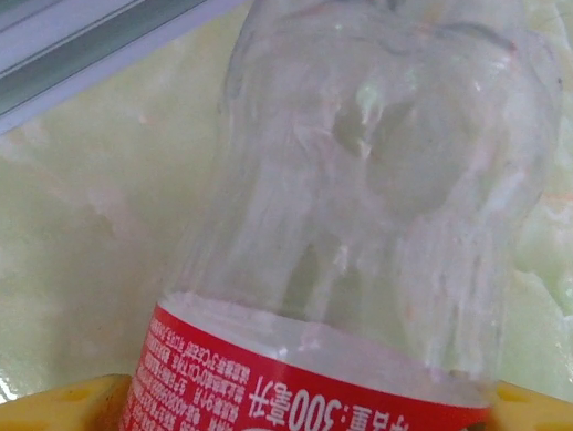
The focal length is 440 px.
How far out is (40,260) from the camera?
0.10 m

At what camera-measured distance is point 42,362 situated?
0.10m

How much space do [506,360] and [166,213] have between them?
10.8 centimetres

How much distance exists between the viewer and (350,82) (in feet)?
0.34

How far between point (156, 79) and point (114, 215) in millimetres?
35

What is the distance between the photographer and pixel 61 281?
100 mm

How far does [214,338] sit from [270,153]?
49 millimetres

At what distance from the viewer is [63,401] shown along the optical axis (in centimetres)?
7.3

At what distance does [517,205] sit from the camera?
0.13m

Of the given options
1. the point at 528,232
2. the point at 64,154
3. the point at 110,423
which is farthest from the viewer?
the point at 528,232

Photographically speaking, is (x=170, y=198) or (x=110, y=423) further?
(x=170, y=198)

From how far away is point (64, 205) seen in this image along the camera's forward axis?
101mm

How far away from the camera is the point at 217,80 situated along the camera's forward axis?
0.11 meters

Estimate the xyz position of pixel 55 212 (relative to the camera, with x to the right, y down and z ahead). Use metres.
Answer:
(-0.054, -0.001, 0.100)

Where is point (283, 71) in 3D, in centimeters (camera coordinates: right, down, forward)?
(-0.1, -3.4, 10.5)

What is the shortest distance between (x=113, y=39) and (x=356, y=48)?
61 millimetres

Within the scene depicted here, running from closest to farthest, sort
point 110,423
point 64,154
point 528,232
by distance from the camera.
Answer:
point 110,423
point 64,154
point 528,232

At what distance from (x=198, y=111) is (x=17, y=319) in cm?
6.5

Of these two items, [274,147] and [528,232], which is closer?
[274,147]

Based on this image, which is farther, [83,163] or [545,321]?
[545,321]

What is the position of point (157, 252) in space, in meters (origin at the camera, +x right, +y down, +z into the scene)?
(-0.031, 0.009, 0.105)

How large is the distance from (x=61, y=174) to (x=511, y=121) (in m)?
0.12

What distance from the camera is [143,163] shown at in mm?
105
